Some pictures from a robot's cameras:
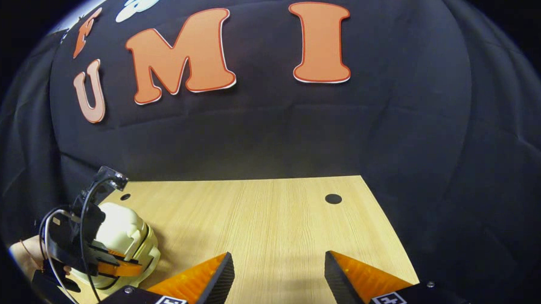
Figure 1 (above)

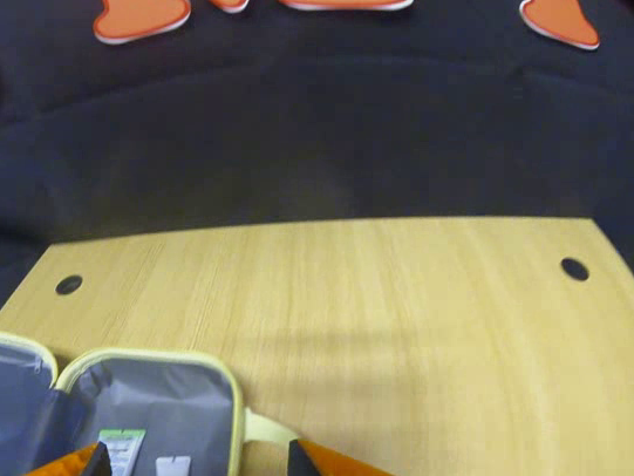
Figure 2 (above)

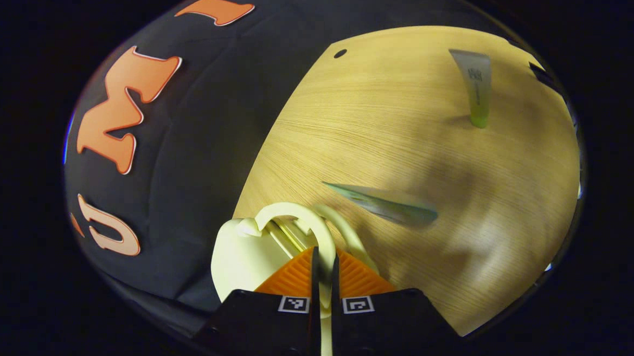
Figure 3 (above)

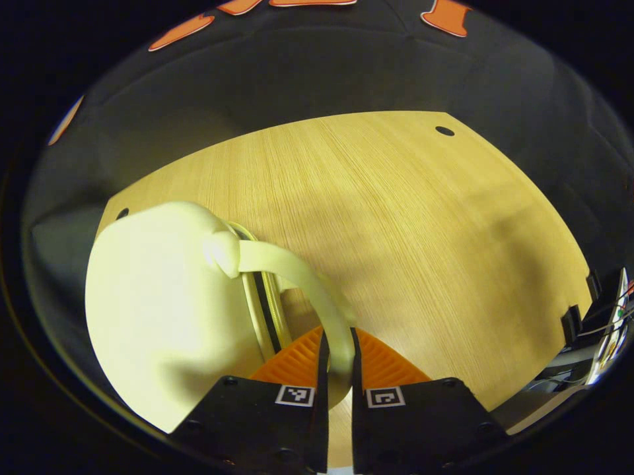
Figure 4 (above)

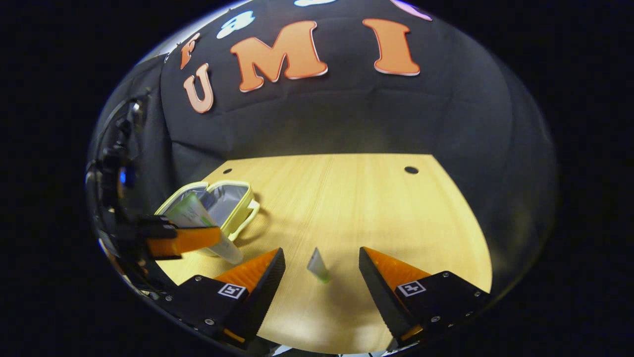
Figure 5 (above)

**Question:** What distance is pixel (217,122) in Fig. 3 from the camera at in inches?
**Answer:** Approximately 17.0 inches

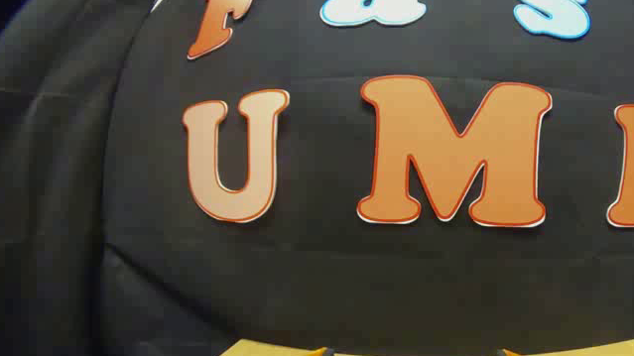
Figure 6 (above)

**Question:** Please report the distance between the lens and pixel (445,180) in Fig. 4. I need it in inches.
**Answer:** Approximately 12.1 inches

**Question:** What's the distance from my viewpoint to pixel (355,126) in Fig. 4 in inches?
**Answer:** Approximately 16.0 inches

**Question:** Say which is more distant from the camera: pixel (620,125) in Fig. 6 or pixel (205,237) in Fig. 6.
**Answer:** Pixel (205,237) in Fig. 6

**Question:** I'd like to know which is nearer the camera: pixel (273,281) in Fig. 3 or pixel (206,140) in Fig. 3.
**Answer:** Pixel (273,281) in Fig. 3

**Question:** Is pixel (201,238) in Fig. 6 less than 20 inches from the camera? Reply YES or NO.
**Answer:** NO

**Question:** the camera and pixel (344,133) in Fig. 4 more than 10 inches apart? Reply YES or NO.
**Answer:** YES

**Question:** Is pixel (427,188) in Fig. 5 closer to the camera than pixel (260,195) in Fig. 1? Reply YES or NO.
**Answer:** YES

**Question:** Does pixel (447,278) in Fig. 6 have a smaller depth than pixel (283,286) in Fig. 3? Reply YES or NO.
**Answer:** NO

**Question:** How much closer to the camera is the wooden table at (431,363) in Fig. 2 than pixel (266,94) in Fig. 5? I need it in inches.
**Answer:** 4.2 inches

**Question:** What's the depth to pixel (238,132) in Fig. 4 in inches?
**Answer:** Approximately 16.0 inches

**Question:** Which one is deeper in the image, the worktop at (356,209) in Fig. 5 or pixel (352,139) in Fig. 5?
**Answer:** Pixel (352,139) in Fig. 5

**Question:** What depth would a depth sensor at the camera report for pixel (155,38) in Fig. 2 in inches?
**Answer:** Approximately 14.6 inches

